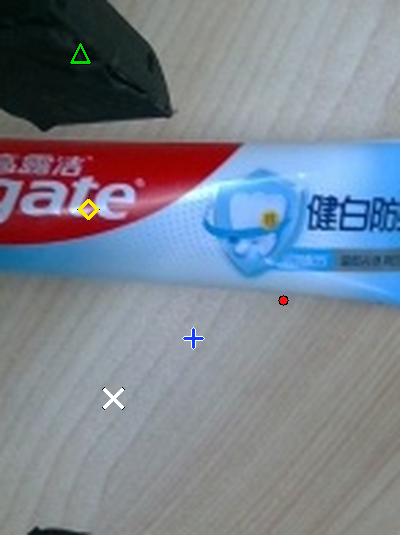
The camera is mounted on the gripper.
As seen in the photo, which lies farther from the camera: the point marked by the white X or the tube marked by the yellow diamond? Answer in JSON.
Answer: {"estimate": "point marked by the white X"}
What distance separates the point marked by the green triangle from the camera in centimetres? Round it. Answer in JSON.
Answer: {"estimate_cm": 7}
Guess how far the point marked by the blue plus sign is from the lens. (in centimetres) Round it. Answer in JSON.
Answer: {"estimate_cm": 20}
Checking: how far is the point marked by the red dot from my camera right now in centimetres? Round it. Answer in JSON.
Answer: {"estimate_cm": 20}
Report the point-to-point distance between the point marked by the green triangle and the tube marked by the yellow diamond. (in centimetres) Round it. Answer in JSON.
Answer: {"estimate_cm": 9}
